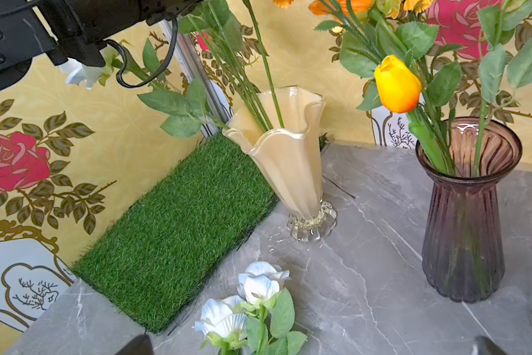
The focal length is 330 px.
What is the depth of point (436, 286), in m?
0.440
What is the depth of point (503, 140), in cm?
32.9
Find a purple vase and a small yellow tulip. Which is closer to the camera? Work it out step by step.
Purple vase: pixel (461, 254), depth ≈ 37.2 cm
Small yellow tulip: pixel (396, 81), depth ≈ 25.5 cm
Comparison: 25.5 < 37.2
Answer: small yellow tulip
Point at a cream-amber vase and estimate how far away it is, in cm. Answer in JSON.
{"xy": [283, 151], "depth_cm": 43.4}
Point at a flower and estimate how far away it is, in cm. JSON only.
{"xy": [6, 165], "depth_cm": 57.5}
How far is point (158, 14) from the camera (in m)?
0.285
